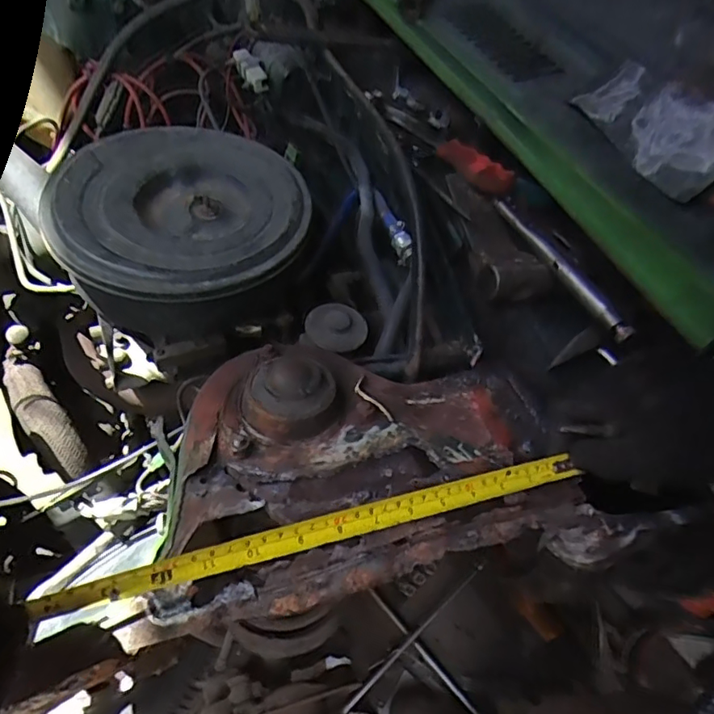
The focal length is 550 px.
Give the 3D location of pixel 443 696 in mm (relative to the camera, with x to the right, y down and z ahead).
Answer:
(188, 734, 1181)

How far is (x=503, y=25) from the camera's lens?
24.23 inches

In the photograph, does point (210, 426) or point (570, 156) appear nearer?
point (210, 426)

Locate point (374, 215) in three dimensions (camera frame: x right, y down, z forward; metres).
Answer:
(0.021, -0.168, 0.647)

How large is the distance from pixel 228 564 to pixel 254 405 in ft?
0.38

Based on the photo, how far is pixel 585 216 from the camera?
47.9 cm

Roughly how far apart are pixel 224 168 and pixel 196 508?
13.90 inches

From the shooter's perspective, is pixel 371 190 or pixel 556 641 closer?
pixel 371 190

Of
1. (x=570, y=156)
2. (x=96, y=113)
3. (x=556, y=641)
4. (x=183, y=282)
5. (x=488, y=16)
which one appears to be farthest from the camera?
(x=556, y=641)

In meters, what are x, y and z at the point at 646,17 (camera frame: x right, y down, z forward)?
(0.295, -0.346, 0.557)

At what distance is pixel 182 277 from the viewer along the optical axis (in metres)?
0.46

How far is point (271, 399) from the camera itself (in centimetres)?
38.6

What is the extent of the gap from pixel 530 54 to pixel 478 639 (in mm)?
1179

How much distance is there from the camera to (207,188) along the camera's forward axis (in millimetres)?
539

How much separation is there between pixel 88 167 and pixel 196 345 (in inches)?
7.74

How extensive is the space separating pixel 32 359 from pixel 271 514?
48.8 centimetres

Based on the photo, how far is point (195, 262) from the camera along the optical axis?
0.47 metres

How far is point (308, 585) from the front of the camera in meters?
0.32

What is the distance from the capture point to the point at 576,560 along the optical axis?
0.53 metres

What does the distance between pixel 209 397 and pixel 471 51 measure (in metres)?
0.45

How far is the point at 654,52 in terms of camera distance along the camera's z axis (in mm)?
651

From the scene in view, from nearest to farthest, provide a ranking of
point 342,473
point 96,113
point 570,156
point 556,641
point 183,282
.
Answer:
point 342,473
point 183,282
point 570,156
point 96,113
point 556,641

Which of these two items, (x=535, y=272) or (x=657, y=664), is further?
(x=657, y=664)
